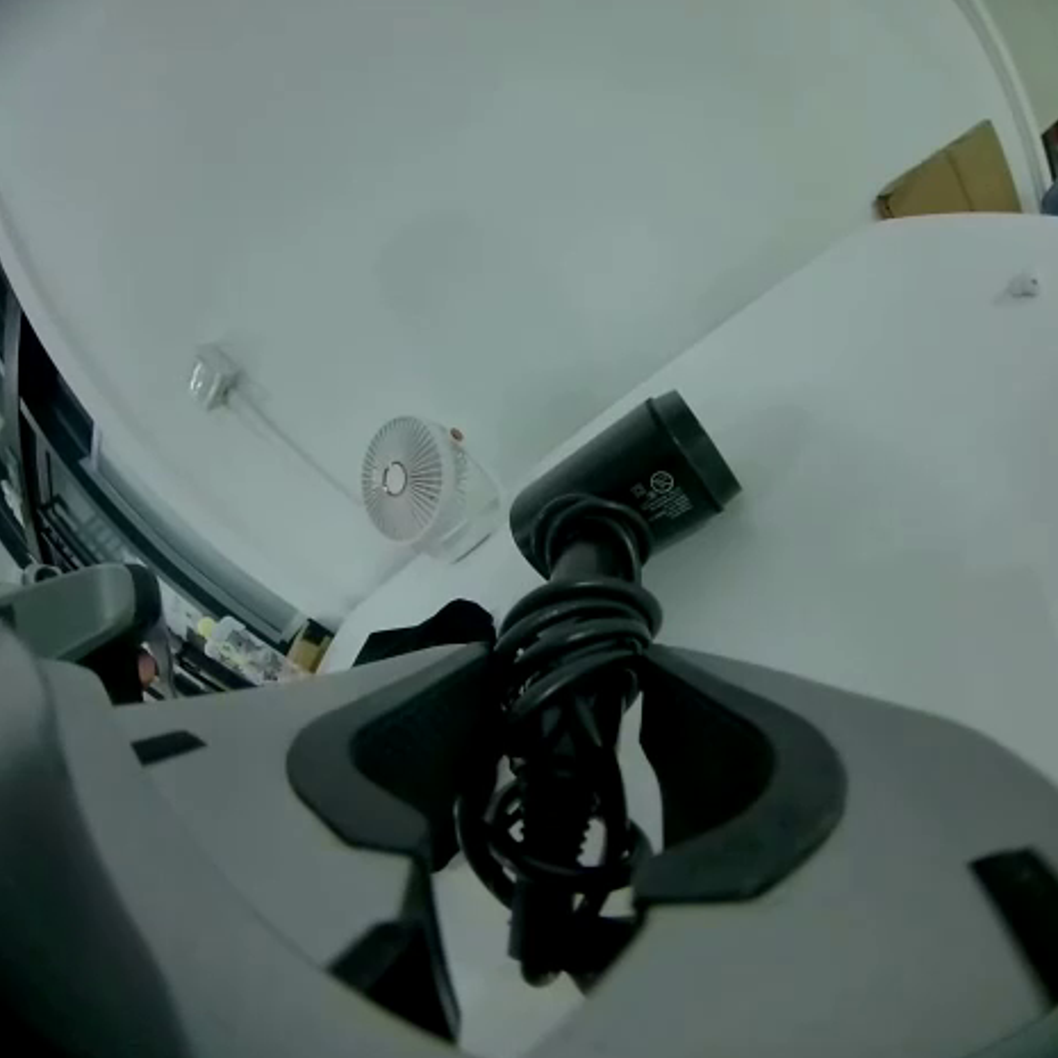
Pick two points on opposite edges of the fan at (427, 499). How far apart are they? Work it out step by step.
True span ≈ 13.4 cm
Endpoints: (412, 546), (450, 431)
Span in pixels = √((450 − 412)² + (546 − 431)²) = 121 px
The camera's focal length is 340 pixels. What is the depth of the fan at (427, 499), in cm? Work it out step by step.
Depth = focal length × true span ÷ span in pixels = 340 × 13.4 ÷ 121 = 37.7 cm
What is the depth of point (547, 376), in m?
0.51
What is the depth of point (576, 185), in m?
0.38
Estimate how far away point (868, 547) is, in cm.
11.6
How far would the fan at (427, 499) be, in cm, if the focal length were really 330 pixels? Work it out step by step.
Depth = focal length × true span ÷ span in pixels = 330 × 13.4 ÷ 121 = 36.5 cm
